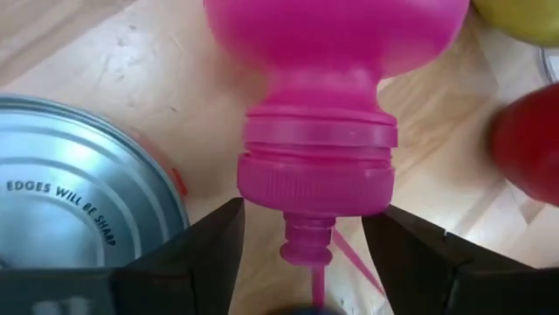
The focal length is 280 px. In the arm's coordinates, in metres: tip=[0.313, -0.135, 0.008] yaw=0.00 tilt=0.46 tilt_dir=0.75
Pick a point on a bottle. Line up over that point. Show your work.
Bottle: at (327, 45)
Going straight down, the gripper lands at: (307, 209)
Offset right in the image ≈ -0.011 m (as if seen from straight overhead; perspective puts the point's pixel right of the landing spot)
Offset up in the image ≈ 0.049 m
Image right, in the arm's axes = (cos(yaw), sin(yaw)) = (cos(0.00), sin(0.00)) = (1.000, 0.000)
Image up, in the arm's axes = (-sin(yaw), cos(yaw)) = (0.000, 1.000)
Move = offset right · image right + offset up · image up = -0.011 · (1.000, 0.000) + 0.049 · (0.000, 1.000) = (-0.011, 0.049) m
Goal = tip + move = (0.313, -0.135) + (-0.011, 0.049) = (0.302, -0.086) m
Length of the move = √((-0.011)² + 0.049²) = 0.050 m
Lined up already (within 0.02 m)? 0.050 ≥ 0.02, so no
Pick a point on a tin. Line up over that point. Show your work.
Tin: at (93, 192)
Going straight down, the gripper lands at: (307, 209)
Offset right in the image ≈ -0.073 m
Offset up in the image ≈ 0.009 m
Image right, in the arm's axes = (cos(yaw), sin(yaw)) = (cos(0.00), sin(0.00)) = (1.000, 0.000)
Image up, in the arm's axes = (-sin(yaw), cos(yaw)) = (0.000, 1.000)
Move = offset right · image right + offset up · image up = -0.073 · (1.000, 0.000) + 0.009 · (0.000, 1.000) = (-0.073, 0.009) m
Goal = tip + move = (0.313, -0.135) + (-0.073, 0.009) = (0.240, -0.126) m
Length of the move = √((-0.073)² + 0.009²) = 0.074 m
Lined up already (within 0.02 m)? 0.074 ≥ 0.02, so no
